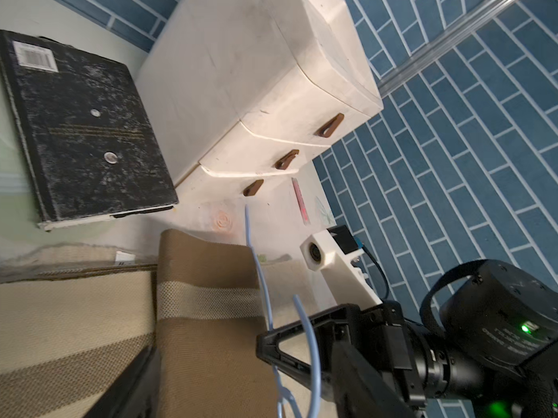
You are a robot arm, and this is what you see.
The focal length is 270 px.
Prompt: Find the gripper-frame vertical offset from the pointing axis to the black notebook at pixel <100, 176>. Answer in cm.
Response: down by 2.5cm

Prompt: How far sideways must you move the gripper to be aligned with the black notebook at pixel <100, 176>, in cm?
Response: left by 16.1cm

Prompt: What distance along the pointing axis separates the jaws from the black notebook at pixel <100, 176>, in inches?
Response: 8.3in

